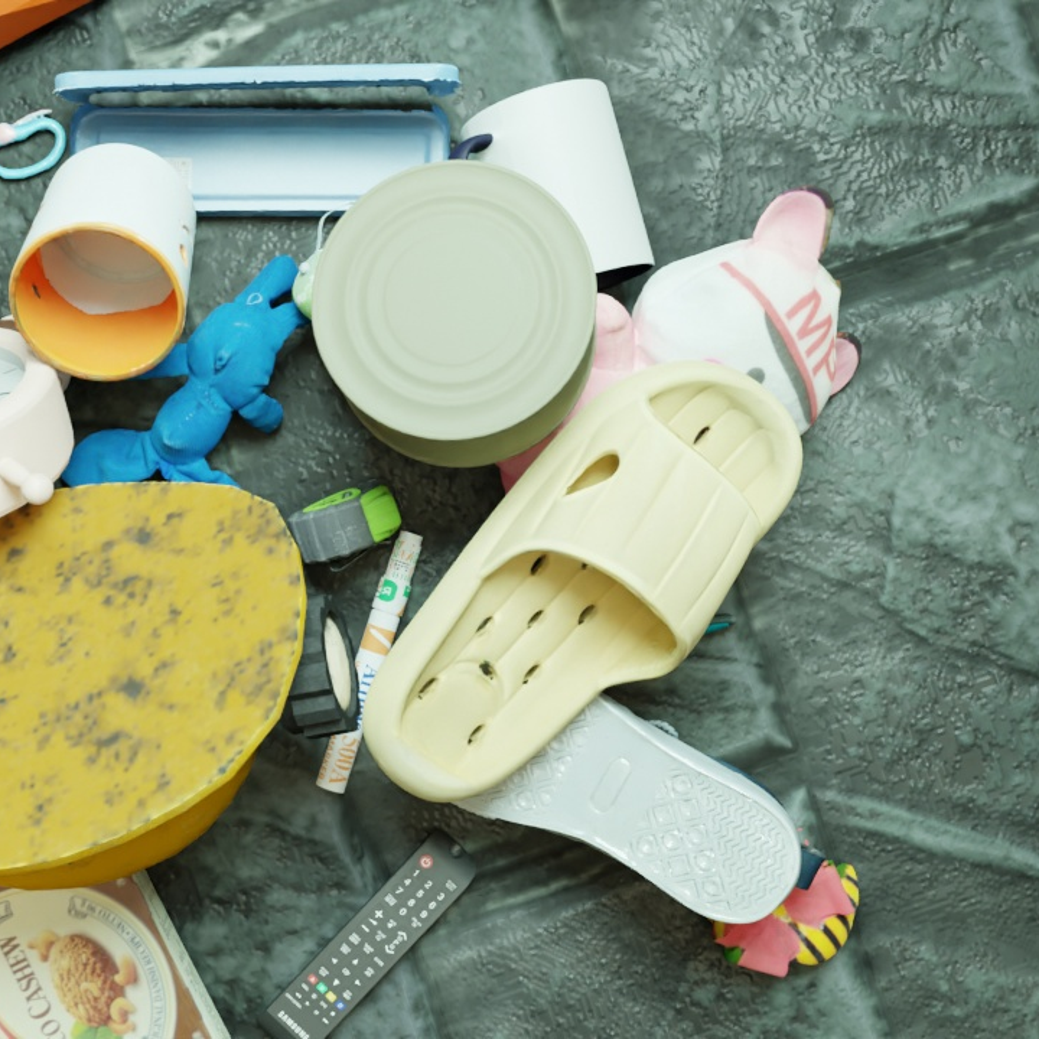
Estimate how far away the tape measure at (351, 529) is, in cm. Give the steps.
Edge pixels: (297, 544), (396, 502)
Physical span across the line of sight ~ 5.7 cm
Span in pixels = sqrt((396 - 297)**2 + (544 - 502)**2) = 108 px
Focal length ~ 1320 px
Distance from the camera = focal length * physical span / span in pixels = 1320 * 5.7 / 108 = 69.7 cm
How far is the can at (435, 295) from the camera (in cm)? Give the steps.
Edge pixels: (452, 160), (452, 467)
Physical span across the line of sight ~ 14.1 cm
Span in pixels = 467 - 160 = 307 px
Distance from the camera = focal length * physical span / span in pixels = 1320 * 14.1 / 307 = 60.6 cm
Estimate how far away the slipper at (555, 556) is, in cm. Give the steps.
Edge pixels: (750, 378), (421, 798)
Physical span across the line of sight ~ 24.7 cm
Span in pixels = sqrt((750 - 421)**2 + (798 - 378)**2) = 534 px
Distance from the camera = focal length * physical span / span in pixels = 1320 * 24.7 / 534 = 61.1 cm
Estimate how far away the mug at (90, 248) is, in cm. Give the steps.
Edge pixels: (101, 144), (102, 382)
Physical span across the line of sight ~ 11.9 cm
Span in pixels = sqrt((102 - 101)**2 + (382 - 144)**2) = 238 px
Distance from the camera = focal length * physical span / span in pixels = 1320 * 11.9 / 238 = 66.0 cm
